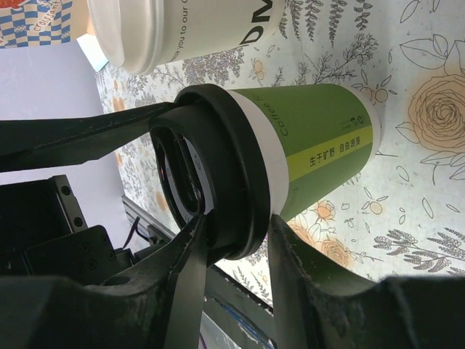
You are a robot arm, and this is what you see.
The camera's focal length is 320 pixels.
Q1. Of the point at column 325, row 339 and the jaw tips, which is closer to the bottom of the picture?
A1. the point at column 325, row 339

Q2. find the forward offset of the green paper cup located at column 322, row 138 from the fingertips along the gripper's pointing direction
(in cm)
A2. 3.3

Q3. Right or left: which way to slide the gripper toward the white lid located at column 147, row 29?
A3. left

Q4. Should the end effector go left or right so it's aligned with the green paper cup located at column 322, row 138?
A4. right

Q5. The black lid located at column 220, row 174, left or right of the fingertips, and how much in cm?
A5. 0.7 left

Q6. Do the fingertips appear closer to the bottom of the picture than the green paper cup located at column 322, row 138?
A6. yes

